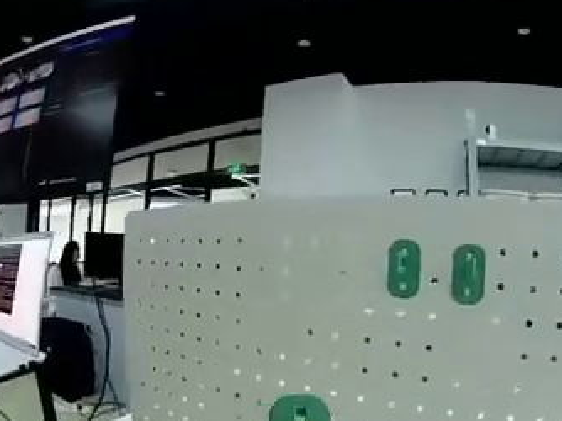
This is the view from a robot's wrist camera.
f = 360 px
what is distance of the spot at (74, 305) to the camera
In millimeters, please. 2338 mm.
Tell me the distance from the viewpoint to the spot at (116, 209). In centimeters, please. 486.5 cm.
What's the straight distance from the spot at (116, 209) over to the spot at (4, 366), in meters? 4.800 m.
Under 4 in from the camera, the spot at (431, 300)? No.
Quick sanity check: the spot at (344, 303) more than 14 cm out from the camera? Yes.
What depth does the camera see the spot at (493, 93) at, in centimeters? 237.4 cm.
